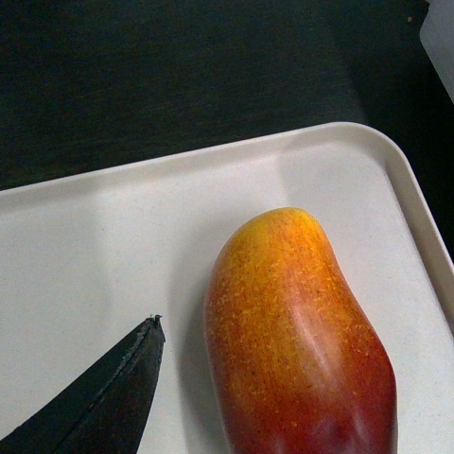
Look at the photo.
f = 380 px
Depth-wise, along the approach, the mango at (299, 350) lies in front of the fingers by 0.008 metres.
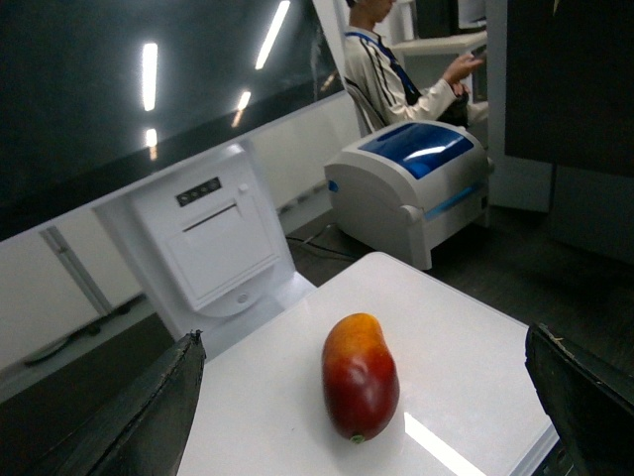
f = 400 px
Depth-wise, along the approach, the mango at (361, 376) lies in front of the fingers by 0.139 metres.
